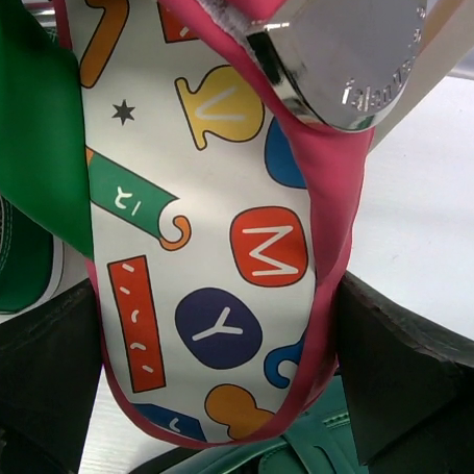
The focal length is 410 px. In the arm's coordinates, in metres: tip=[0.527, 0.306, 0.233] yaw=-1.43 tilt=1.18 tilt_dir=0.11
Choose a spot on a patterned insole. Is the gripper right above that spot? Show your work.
Patterned insole: at (215, 235)
Where the gripper would land: (222, 280)
Error right in the image ≈ -0.004 m
Error up in the image ≈ 0.004 m
Image right, in the arm's axes = (cos(yaw), sin(yaw)) = (cos(-1.43), sin(-1.43)) = (0.140, -0.990)
Image up, in the arm's axes = (-sin(yaw), cos(yaw)) = (0.990, 0.140)
Move = error right × image right + error up × image up = -0.004 × (0.140, -0.990) + 0.004 × (0.990, 0.140) = (0.003, 0.005) m
New position = tip + move = (0.527, 0.306) + (0.003, 0.005) = (0.530, 0.311) m
Length of the move = √(0.003² + 0.005²) = 0.006 m
Lined up (within 0.02 m)? 0.006 < 0.02, so yes
